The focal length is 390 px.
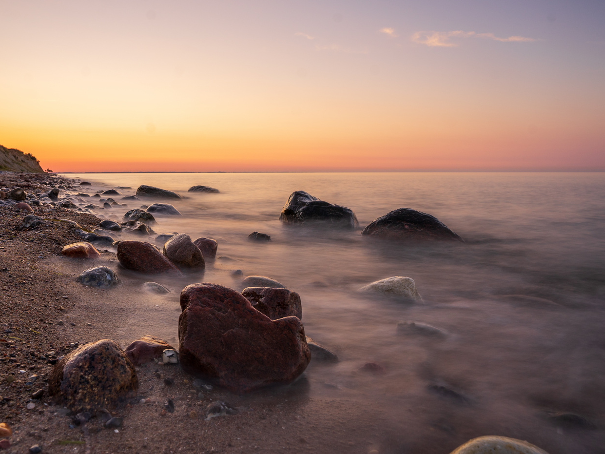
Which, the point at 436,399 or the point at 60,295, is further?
the point at 60,295

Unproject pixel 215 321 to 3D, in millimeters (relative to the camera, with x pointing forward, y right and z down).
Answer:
(2601, -601, 645)

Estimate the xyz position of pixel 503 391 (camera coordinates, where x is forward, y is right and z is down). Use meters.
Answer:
(2.91, 1.46, 1.20)

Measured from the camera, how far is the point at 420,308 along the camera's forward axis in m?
4.67

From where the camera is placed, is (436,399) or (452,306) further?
(452,306)

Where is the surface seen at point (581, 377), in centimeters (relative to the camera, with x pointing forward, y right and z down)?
(324, 223, 121)

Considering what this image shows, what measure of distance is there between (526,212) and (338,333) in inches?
536

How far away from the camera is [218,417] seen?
83.2 inches

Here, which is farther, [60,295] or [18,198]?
[18,198]

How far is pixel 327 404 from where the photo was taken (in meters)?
2.44

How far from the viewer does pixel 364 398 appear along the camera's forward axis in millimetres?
2583

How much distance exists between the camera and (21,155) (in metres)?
49.2

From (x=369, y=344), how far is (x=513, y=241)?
773 centimetres

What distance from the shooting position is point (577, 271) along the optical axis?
7.02m

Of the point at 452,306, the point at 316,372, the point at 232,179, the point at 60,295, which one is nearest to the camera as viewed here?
the point at 316,372

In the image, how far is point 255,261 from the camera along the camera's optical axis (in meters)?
6.84

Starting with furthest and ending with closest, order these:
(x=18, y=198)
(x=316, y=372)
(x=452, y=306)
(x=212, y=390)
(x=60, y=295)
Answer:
(x=18, y=198), (x=452, y=306), (x=60, y=295), (x=316, y=372), (x=212, y=390)

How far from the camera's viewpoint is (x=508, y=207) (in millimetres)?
16678

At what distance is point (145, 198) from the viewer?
17922mm

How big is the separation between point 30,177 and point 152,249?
26.8 metres

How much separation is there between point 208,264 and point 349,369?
3.40 metres

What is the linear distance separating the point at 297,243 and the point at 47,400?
23.2 feet

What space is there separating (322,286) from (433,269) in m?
2.37
